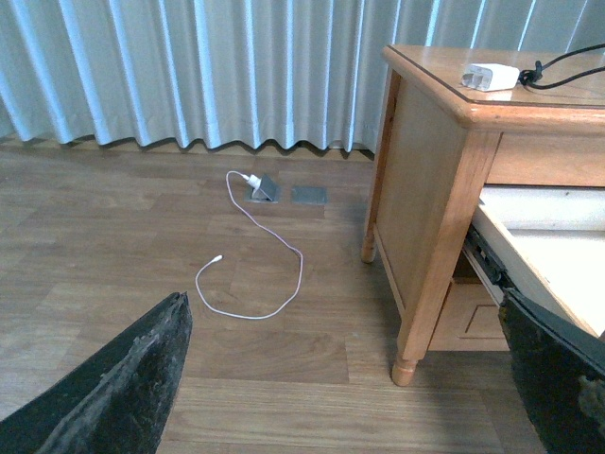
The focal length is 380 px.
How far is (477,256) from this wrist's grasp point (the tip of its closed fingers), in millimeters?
415

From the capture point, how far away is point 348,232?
112.1cm

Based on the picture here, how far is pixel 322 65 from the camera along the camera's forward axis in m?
1.411

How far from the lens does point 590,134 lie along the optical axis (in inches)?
15.54

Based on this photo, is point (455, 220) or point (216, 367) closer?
point (455, 220)

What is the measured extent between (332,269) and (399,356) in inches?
14.06

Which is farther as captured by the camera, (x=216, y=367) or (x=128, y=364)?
(x=216, y=367)

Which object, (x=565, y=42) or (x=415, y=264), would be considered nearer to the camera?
(x=415, y=264)

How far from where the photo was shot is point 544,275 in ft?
1.142

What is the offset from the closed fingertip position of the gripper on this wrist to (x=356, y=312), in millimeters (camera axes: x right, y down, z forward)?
(114, 159, 745)

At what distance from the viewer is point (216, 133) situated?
1.555 metres

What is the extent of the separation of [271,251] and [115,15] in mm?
993

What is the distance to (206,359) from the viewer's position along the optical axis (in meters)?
0.731

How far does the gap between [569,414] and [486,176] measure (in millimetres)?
404

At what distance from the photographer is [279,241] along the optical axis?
107.3cm

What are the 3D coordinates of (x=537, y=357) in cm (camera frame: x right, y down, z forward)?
(5.2, 2.8, 8.3)

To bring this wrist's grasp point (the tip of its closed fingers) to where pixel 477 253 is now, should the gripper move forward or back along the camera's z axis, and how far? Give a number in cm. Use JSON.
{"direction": "forward", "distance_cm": 35.9}

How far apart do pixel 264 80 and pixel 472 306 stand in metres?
1.206

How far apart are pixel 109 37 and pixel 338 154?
970 mm

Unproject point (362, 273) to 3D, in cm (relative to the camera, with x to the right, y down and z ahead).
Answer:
(15.3, 10.6, 96.0)

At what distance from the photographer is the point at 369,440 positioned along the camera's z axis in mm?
602

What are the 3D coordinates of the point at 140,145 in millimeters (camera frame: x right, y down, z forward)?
(-683, -366, 1585)

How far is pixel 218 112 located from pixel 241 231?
65.5cm

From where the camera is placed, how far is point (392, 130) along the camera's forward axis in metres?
0.738

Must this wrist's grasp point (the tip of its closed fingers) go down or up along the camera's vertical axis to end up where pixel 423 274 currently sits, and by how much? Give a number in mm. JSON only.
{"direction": "down", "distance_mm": 39}

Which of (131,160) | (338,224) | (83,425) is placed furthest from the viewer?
(131,160)

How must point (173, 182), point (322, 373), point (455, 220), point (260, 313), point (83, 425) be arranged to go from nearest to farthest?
point (83, 425) → point (455, 220) → point (322, 373) → point (260, 313) → point (173, 182)
